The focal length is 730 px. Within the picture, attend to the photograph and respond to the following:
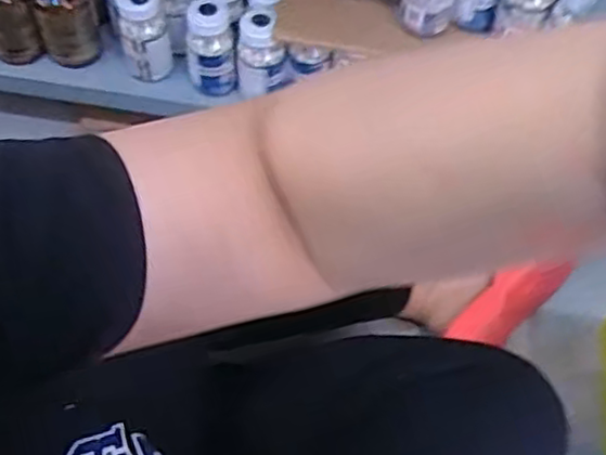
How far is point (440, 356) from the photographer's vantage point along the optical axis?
0.558 metres

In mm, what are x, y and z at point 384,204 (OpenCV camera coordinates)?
(27, -8, 244)

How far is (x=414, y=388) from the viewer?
54.4 centimetres

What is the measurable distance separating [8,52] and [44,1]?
0.295ft

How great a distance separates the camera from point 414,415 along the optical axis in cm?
54.7

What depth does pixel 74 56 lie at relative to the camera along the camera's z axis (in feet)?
2.732

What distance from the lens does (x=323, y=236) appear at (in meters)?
0.271

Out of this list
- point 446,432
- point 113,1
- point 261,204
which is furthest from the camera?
point 113,1

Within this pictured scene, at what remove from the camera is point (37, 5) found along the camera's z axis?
782 millimetres

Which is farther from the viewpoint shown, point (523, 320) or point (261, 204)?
point (523, 320)

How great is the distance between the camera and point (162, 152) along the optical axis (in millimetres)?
284

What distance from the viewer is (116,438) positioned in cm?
31.3

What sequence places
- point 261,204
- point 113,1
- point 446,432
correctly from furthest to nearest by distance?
point 113,1
point 446,432
point 261,204

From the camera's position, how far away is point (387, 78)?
0.239 meters

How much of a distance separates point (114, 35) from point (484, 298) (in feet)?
1.589

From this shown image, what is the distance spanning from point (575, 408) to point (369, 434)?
0.293m

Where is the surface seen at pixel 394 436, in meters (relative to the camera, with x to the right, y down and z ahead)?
(0.070, 0.161, 0.551)

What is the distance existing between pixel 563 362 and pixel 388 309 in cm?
19.7

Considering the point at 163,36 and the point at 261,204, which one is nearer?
the point at 261,204

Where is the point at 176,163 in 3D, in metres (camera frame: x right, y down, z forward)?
(-0.047, -0.024, 0.280)

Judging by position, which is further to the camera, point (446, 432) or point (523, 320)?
point (523, 320)

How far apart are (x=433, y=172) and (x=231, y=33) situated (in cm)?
59.2

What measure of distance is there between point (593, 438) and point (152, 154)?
0.590 meters
